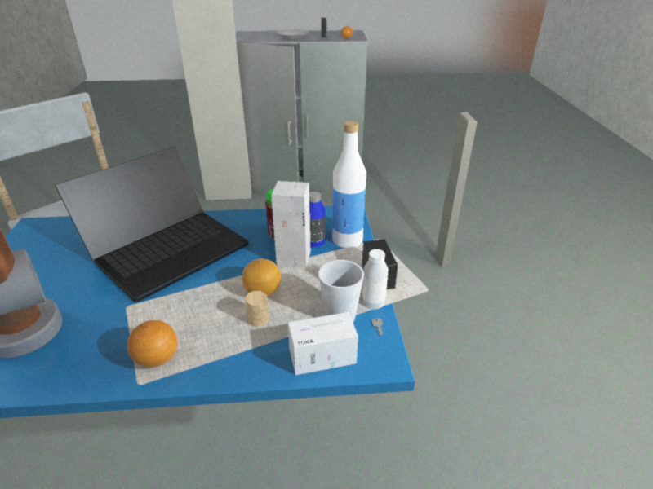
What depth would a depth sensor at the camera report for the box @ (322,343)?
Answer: Estimated at 787 millimetres.
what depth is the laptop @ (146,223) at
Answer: Close to 1156 millimetres.
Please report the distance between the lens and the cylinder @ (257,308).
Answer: About 886 millimetres.
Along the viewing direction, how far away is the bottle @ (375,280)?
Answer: Close to 913 millimetres.
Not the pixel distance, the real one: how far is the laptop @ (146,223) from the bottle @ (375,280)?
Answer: I get 609 millimetres.
